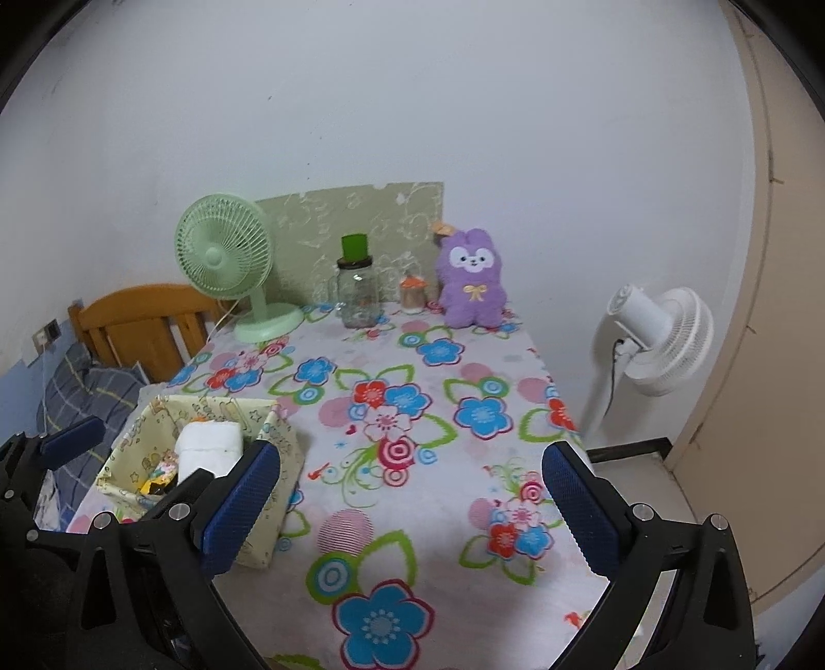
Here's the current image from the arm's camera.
### How far does the green desk fan at (225, 254) lie from the point of view of this shot? Report lengths in metres.
It's about 0.474m away.

### Ranking the white floor fan at (669, 329) and the white towel by distance from the camera, which comes out farther?
The white floor fan is more distant.

### Compute the depth of the purple plush bunny in camera coordinates. Report lengths in metres.
Somewhere near 0.604m.

